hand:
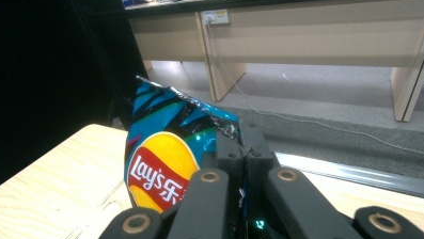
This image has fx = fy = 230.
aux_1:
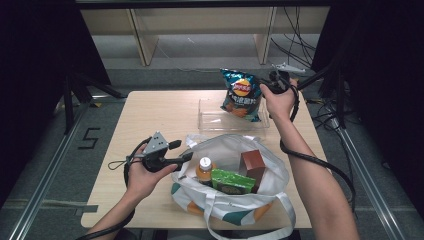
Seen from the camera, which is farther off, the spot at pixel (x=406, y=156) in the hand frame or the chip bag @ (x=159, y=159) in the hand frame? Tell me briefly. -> The spot at pixel (x=406, y=156) in the hand frame is farther.
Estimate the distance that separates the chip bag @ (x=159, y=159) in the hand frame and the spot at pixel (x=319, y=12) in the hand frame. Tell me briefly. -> Looks like 4.2 ft.
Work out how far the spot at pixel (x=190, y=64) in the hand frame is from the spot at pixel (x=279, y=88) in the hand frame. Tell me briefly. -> ~3.6 ft
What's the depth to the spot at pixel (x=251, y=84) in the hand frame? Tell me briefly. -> Close to 6.3 ft.
